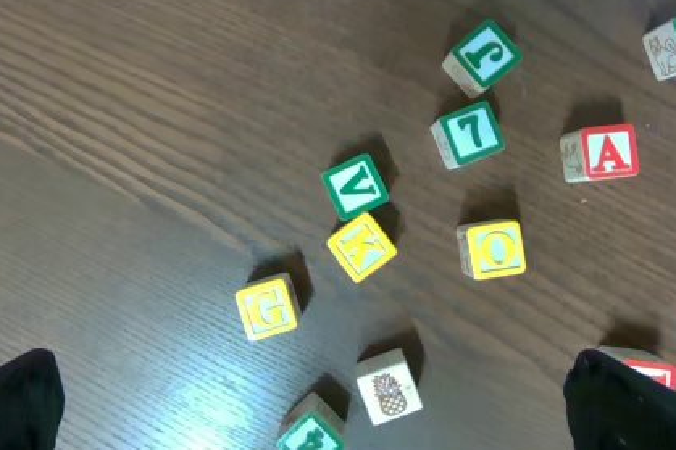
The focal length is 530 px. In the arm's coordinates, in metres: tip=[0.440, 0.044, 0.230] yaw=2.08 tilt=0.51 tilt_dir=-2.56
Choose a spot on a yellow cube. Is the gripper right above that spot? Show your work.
Yellow cube: pixel (360, 245)
Where the gripper would land: (321, 268)
Error right in the picture ≈ 0.023 m
Error up in the picture ≈ 0.016 m
Picture right, in the arm's axes = (cos(yaw), sin(yaw)) = (cos(2.08), sin(2.08)) = (-0.487, 0.873)
Picture up, in the arm's axes = (-sin(yaw), cos(yaw)) = (-0.873, -0.487)
Move = error right × picture right + error up × picture up = 0.023 × (-0.487, 0.873) + 0.016 × (-0.873, -0.487) = (-0.025, 0.012) m
Goal = tip + move = (0.440, 0.044) + (-0.025, 0.012) = (0.415, 0.056) m
Length of the move = √((-0.025)² + 0.012²) = 0.028 m
Lined up (within 0.02 m)? 0.028 ≥ 0.02, so no
